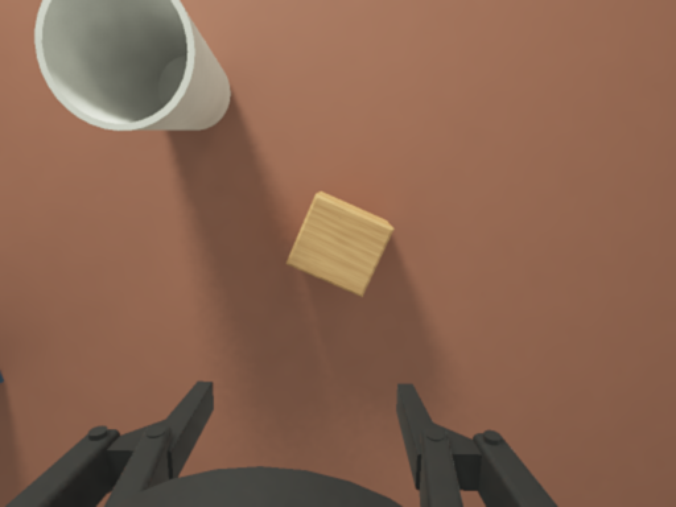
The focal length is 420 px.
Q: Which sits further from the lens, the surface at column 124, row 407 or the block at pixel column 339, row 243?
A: the surface at column 124, row 407
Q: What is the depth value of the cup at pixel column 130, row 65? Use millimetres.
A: about 243 millimetres
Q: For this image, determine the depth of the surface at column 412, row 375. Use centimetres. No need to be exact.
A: about 31 centimetres
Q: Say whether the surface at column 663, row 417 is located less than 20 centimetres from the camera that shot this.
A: nope
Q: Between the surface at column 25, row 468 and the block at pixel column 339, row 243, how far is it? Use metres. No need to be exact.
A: about 0.32 metres
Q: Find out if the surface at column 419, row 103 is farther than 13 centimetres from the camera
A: yep
